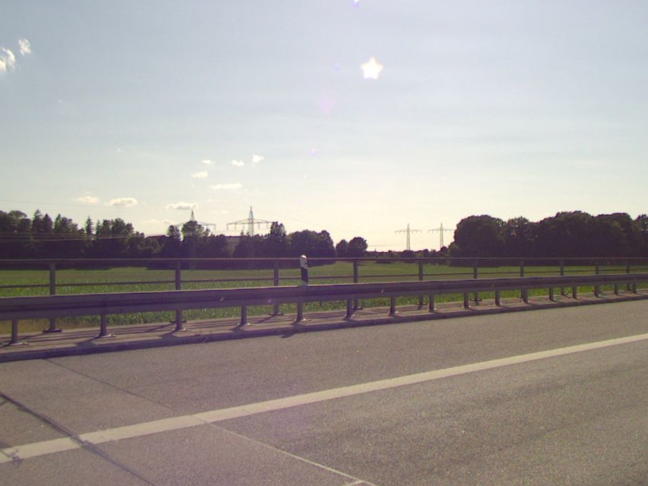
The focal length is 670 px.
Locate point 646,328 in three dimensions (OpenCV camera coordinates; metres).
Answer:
(5.98, 1.54, 12.99)

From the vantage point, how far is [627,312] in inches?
647

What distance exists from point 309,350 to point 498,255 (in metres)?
10.8

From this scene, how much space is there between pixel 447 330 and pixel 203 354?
191 inches

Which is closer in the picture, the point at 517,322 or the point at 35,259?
the point at 35,259

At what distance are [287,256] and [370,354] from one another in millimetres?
4676

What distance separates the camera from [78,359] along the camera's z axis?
836cm

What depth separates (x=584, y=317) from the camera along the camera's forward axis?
49.4 ft

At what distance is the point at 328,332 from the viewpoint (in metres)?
11.5

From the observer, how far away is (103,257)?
10888 millimetres

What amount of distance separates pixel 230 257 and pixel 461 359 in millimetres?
5294

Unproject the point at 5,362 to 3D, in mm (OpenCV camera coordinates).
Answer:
(-3909, 1413, 8029)

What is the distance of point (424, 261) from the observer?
55.1 feet

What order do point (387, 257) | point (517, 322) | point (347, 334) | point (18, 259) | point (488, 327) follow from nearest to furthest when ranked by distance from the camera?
point (18, 259), point (347, 334), point (488, 327), point (517, 322), point (387, 257)

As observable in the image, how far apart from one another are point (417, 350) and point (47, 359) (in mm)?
5076

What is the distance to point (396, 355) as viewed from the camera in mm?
9302

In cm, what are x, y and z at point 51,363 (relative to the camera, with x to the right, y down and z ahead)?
(-338, 143, 815)

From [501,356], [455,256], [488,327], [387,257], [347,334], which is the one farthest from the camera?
[455,256]

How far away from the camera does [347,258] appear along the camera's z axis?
15.0 m

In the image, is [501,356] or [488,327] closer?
[501,356]

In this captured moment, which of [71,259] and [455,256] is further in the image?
[455,256]

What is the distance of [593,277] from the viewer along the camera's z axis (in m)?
20.1

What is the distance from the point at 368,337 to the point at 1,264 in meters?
5.82
